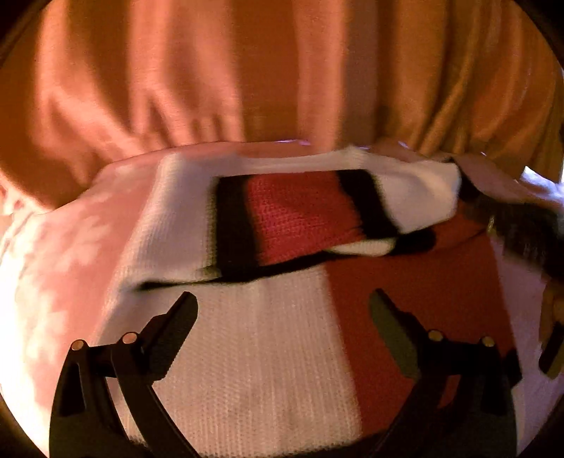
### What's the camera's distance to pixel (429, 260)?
About 7.3 inches

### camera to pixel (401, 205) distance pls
About 8.4 inches

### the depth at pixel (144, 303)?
About 6.4 inches

